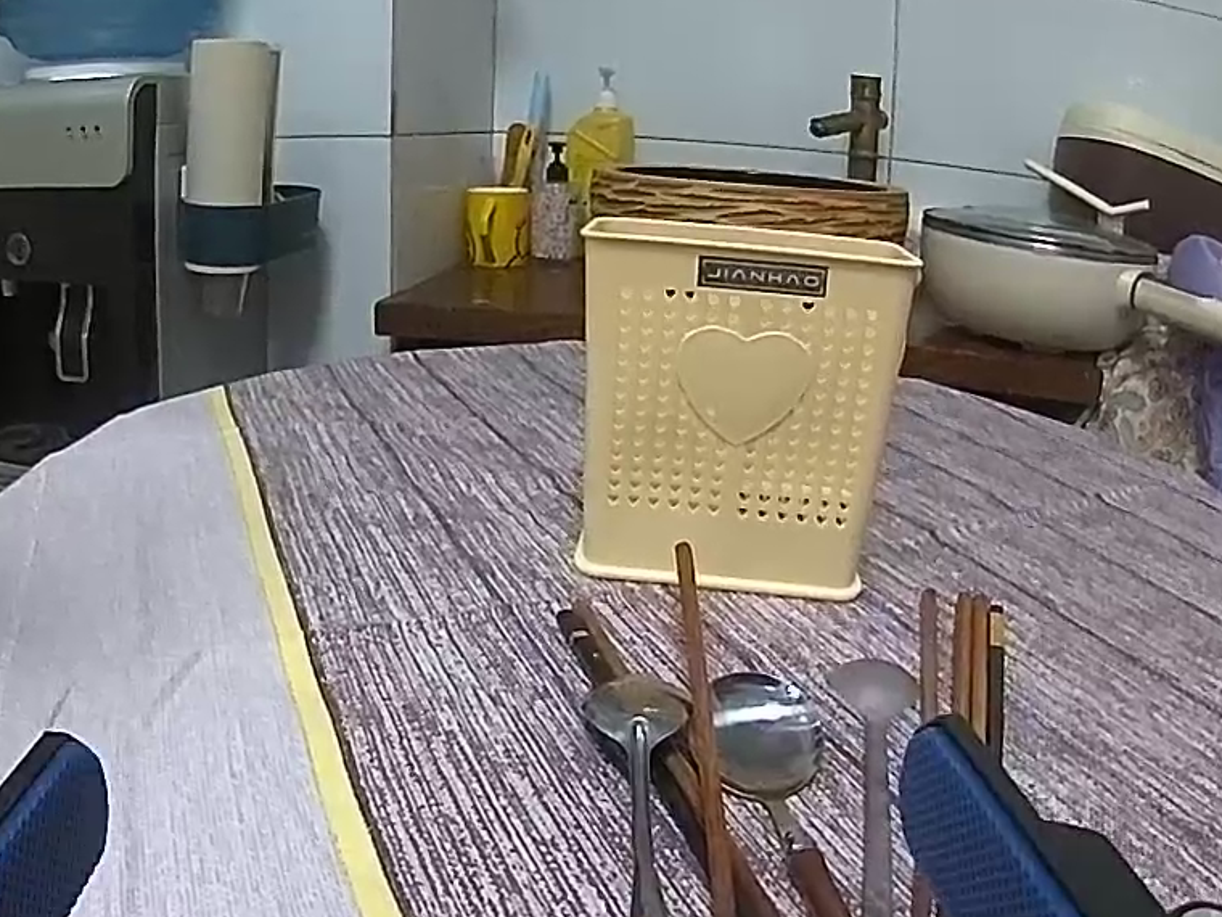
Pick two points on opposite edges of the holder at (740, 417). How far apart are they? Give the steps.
True span ≈ 12.7 cm
Edge pixels: (587, 393), (884, 423)
Span in pixels = sqrt((884 - 587)^2 + (423 - 393)^2) = 299 px
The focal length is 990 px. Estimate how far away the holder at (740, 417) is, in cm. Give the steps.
Distance from the camera = focal length * true span / span in pixels = 990 * 12.7 / 299 = 42.1 cm
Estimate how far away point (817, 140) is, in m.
1.301
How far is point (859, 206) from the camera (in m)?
0.972
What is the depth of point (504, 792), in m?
0.293
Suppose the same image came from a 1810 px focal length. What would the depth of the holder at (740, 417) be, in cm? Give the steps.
Distance from the camera = focal length * true span / span in pixels = 1810 * 12.7 / 299 = 76.9 cm
